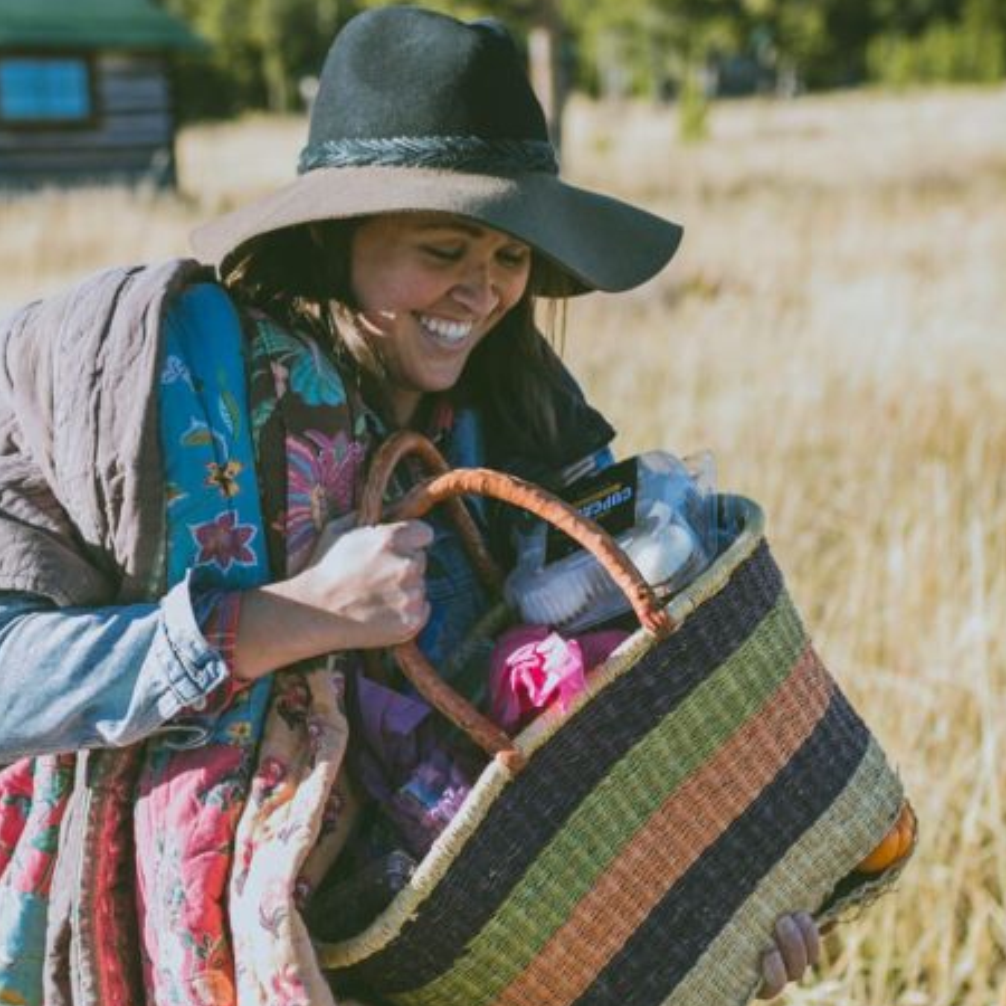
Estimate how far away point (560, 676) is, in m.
1.388
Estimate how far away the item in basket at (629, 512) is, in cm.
146.7
